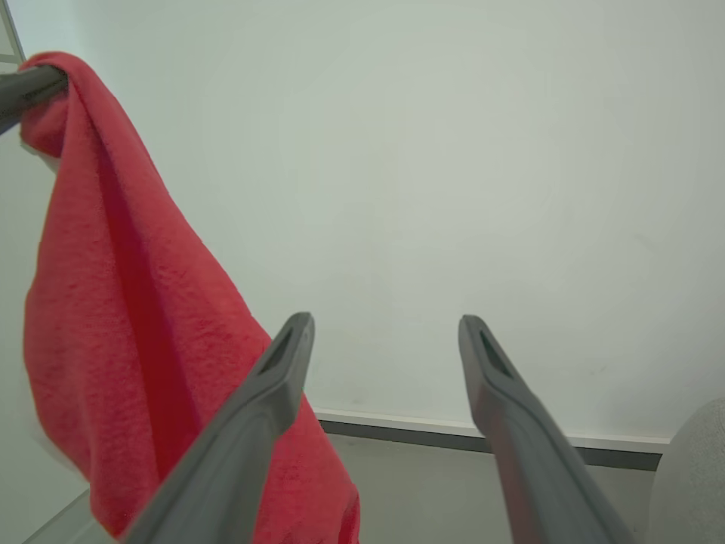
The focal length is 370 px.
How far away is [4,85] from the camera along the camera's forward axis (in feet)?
0.557

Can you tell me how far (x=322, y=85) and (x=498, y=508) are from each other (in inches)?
30.95

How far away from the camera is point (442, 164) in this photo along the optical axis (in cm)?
59.1

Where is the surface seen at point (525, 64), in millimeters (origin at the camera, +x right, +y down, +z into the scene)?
(221, -283, 504)

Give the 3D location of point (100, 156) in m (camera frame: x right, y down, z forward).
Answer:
(-0.117, -0.051, 0.175)

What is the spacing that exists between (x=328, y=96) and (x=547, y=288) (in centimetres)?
47.7

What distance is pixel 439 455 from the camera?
2.471 feet

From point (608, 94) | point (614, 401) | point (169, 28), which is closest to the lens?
point (608, 94)

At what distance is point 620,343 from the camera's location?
55.7cm

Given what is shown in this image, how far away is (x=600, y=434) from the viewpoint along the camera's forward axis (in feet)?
2.023

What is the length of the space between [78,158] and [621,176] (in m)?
0.586

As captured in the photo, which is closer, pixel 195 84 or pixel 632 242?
pixel 632 242

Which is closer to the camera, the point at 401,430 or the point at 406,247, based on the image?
the point at 406,247

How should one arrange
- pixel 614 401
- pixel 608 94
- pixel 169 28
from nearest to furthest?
pixel 608 94
pixel 614 401
pixel 169 28

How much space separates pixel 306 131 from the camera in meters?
0.669

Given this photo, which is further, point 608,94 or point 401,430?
point 401,430

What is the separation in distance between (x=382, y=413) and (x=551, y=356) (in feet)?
1.277

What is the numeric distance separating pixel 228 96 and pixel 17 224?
0.437m

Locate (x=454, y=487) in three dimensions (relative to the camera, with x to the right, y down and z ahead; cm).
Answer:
(17.5, 41.6, 66.8)

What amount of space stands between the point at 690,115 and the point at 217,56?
0.738 m

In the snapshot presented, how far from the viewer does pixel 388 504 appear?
67.1cm

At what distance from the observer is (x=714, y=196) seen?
1.487 ft

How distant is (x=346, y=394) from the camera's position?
2.737 ft
